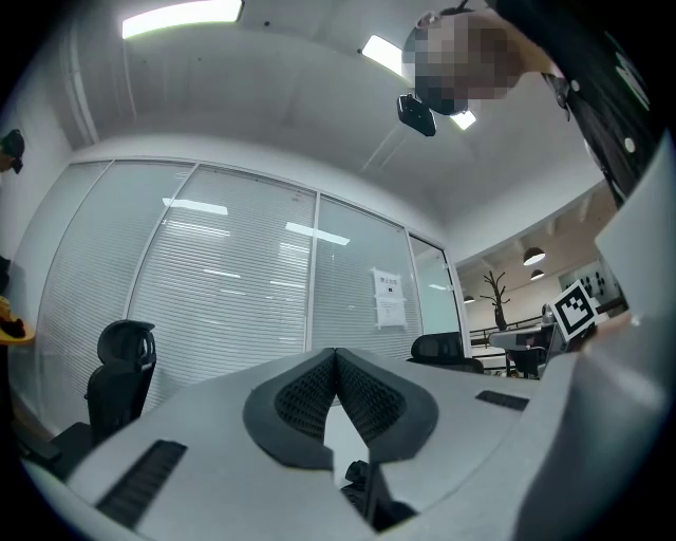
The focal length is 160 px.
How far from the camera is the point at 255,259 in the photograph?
92.0 centimetres

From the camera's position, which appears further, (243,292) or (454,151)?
(454,151)

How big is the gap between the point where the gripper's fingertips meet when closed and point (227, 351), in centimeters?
88.7

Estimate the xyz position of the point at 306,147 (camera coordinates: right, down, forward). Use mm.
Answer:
(-335, -1434, 1565)

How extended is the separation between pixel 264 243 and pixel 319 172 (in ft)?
3.319

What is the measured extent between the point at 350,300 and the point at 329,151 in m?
1.807

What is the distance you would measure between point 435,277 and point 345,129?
2274 mm

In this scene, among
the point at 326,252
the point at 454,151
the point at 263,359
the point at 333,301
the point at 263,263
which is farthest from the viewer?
the point at 454,151

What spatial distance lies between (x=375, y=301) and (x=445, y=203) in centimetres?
250.5

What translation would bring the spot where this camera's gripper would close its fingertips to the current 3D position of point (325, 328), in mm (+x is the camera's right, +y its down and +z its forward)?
(-70, 305, 849)

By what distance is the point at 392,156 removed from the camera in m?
2.028

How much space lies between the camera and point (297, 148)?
1.489m

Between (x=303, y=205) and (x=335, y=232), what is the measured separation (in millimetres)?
348

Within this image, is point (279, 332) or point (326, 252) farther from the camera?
point (326, 252)

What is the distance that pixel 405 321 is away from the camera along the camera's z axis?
1.265m

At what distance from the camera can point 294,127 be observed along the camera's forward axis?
65.24 inches

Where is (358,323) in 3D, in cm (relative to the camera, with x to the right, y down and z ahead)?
(15.9, 37.0, 106.9)

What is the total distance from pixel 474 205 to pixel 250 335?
315.7 cm

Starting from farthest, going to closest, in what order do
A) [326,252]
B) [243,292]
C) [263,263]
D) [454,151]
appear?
[454,151]
[326,252]
[263,263]
[243,292]

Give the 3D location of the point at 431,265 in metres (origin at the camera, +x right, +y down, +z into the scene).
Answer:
(1.225, -0.064, 1.860)

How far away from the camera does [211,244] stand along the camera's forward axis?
82.3 centimetres

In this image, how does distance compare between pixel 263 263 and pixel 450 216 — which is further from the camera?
pixel 450 216

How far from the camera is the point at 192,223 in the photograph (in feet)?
2.625

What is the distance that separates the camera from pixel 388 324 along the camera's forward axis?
1173 mm

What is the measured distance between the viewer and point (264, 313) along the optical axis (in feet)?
2.751

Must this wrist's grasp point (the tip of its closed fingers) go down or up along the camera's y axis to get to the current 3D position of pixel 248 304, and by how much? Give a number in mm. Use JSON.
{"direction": "down", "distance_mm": 138}

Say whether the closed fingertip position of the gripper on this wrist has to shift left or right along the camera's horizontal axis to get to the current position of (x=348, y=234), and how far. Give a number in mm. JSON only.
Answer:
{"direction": "right", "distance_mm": 97}
